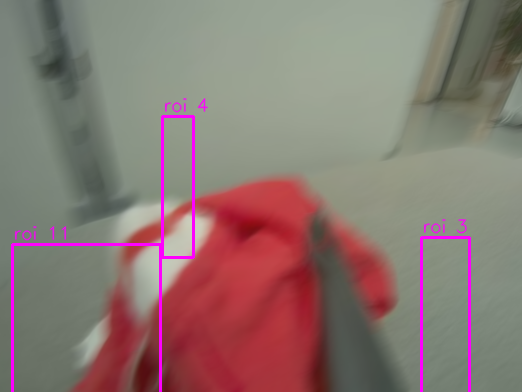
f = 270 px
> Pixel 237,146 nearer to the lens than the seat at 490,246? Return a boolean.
false
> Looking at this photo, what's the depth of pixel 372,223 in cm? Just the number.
31.1
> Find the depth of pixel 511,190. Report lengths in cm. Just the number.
42.2
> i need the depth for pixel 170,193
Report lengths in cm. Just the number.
65.4
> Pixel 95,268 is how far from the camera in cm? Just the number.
25.8
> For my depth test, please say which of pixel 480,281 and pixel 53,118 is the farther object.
pixel 53,118
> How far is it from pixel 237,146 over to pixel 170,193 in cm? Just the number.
19.5
